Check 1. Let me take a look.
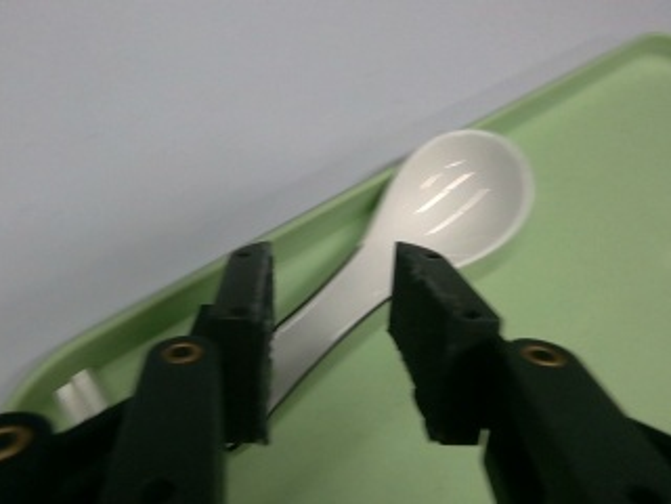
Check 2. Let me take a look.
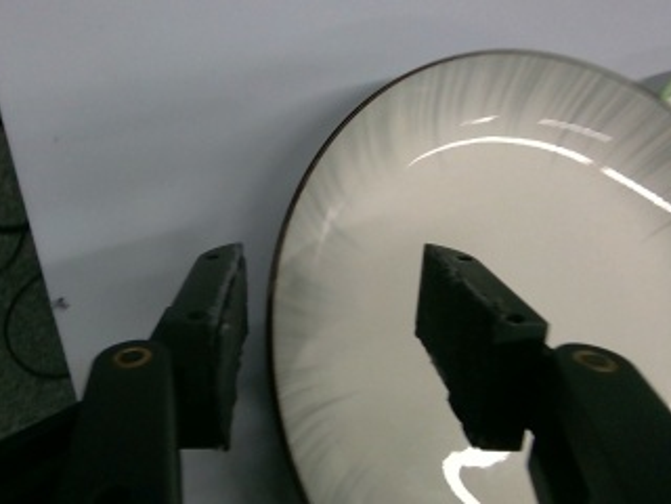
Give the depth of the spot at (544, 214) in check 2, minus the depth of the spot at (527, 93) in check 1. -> -6.7 centimetres
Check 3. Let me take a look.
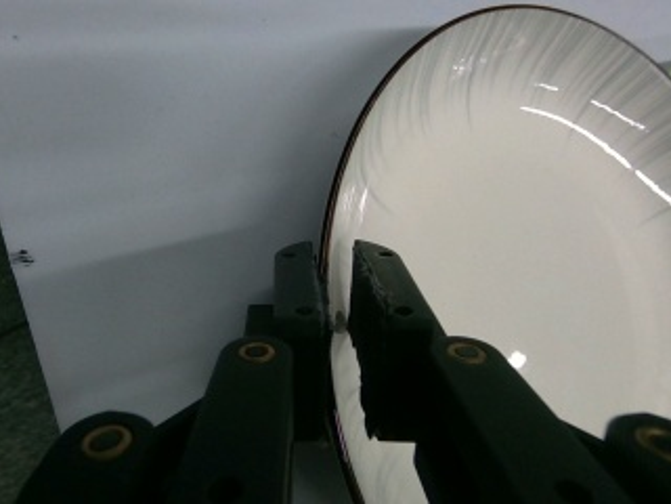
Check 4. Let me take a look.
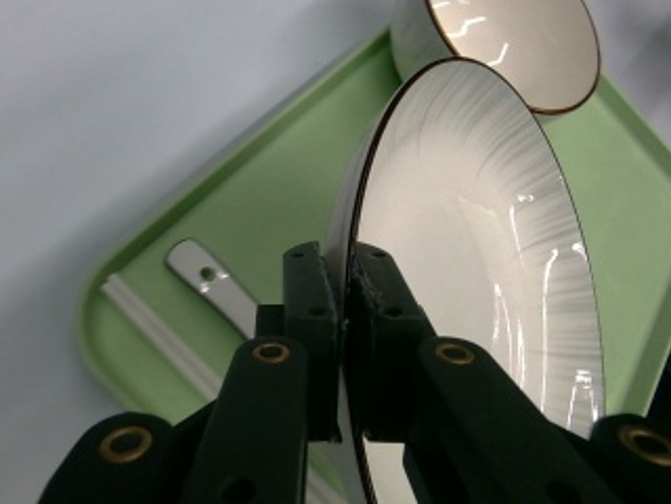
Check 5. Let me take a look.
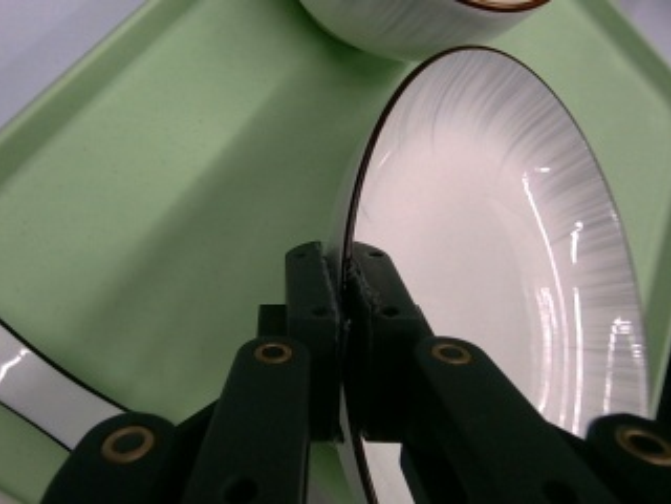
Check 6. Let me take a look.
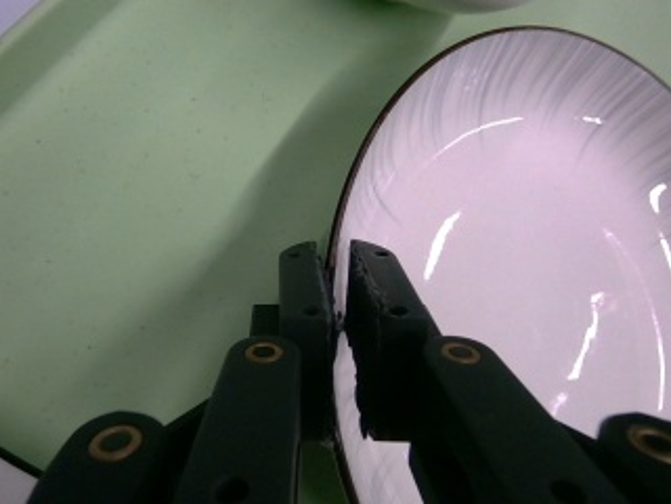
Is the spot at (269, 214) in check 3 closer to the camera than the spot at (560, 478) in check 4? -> no
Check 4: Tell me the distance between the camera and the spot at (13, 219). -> 17.9 centimetres
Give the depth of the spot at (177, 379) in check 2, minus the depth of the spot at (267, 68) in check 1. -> -12.9 centimetres
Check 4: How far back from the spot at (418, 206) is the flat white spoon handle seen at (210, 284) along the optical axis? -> 2.7 centimetres
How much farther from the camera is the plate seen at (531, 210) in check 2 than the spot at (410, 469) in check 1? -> 4.2 centimetres
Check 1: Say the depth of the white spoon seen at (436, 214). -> 17.3 centimetres
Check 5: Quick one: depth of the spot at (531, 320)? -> 19.9 centimetres
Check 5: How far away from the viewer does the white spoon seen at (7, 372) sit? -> 11.8 centimetres
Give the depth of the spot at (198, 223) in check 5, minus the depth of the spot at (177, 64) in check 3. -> 3.4 centimetres
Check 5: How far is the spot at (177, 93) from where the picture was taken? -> 15.9 centimetres
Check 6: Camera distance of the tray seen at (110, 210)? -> 11.0 centimetres
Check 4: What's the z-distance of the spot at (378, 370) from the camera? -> 7.8 centimetres
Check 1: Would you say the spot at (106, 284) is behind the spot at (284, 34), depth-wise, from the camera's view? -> no
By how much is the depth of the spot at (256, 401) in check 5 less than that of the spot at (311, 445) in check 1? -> 6.4 centimetres
